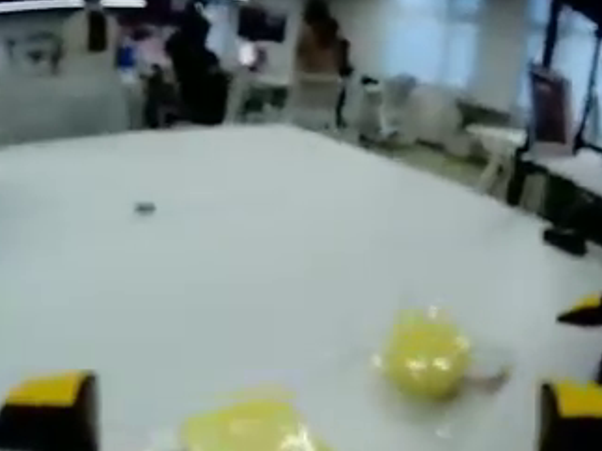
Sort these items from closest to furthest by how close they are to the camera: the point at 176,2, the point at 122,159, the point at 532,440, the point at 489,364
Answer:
the point at 532,440 < the point at 489,364 < the point at 122,159 < the point at 176,2

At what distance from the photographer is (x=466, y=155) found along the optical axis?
4.241 metres

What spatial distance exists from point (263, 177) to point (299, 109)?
7.312 ft

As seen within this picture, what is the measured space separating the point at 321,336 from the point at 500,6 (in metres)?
4.979

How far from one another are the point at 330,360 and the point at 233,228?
0.278 meters

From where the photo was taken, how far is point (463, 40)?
4209 mm

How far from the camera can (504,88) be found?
396.4 cm

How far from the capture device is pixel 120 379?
0.274 meters

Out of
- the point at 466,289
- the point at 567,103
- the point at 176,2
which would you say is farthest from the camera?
the point at 176,2

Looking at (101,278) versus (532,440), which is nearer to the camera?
(532,440)

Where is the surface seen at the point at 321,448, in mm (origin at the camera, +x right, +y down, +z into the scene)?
(10, 131, 202)

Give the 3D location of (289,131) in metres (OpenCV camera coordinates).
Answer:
(-0.038, -0.306, 1.252)

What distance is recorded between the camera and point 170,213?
56.7 cm

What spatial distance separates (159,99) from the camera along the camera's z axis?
276.4cm

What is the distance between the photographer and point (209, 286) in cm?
41.5

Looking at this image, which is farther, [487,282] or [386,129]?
[386,129]

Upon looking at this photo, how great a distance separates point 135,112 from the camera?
277.5 cm

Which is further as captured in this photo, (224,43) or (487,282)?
(224,43)

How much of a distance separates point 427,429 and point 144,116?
3078 mm

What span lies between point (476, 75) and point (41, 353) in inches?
195.60

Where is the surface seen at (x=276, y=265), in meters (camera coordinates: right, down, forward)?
(-0.029, 0.049, 0.471)

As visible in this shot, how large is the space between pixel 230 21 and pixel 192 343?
18.820 ft

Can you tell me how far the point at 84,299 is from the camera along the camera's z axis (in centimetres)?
35.5
